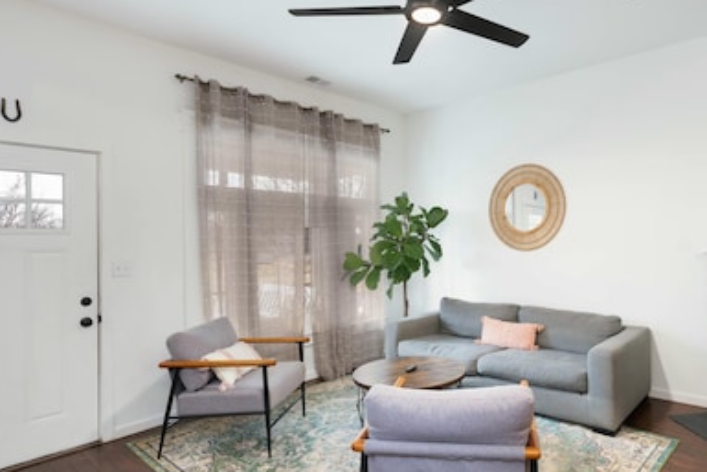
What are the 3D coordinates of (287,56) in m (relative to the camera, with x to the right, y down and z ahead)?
(-0.50, -1.49, 4.35)

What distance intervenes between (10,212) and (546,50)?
4143 mm

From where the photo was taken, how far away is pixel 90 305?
370 centimetres

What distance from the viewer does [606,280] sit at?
407 cm

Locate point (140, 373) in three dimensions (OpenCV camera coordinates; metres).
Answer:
(-1.62, 1.11, 3.86)

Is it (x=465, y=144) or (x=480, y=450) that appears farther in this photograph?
(x=465, y=144)

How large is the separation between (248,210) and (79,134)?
4.21 ft

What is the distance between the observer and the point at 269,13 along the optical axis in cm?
364

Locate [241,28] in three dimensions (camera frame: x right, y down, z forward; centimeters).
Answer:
(-77, -150, 389)

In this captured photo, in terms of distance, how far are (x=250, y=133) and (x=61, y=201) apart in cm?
156

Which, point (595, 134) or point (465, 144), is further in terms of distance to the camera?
point (465, 144)

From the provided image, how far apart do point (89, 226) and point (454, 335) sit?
11.0 ft

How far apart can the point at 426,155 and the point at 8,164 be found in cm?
395

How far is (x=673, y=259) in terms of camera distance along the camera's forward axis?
363 cm

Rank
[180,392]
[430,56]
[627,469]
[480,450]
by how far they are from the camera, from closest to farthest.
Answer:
1. [480,450]
2. [627,469]
3. [180,392]
4. [430,56]

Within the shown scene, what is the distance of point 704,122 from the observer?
11.6ft

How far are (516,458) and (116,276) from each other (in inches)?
129

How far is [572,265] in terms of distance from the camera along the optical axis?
14.3 ft

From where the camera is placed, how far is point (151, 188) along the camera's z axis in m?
4.05

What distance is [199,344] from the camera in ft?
11.4

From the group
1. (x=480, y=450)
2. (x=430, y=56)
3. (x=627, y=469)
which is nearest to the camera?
(x=480, y=450)

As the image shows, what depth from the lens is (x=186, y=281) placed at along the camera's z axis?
164 inches

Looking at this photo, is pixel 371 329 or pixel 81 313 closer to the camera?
pixel 81 313
